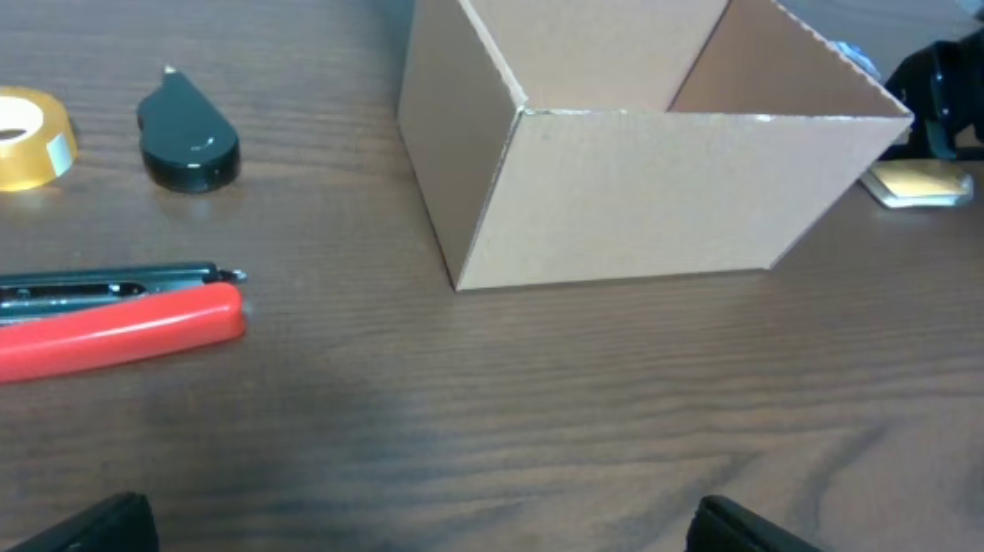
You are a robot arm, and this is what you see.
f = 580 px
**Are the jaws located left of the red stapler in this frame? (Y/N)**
N

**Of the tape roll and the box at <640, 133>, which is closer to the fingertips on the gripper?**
The box

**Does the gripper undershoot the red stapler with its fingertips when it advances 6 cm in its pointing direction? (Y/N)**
Y

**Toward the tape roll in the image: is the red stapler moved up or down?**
Up

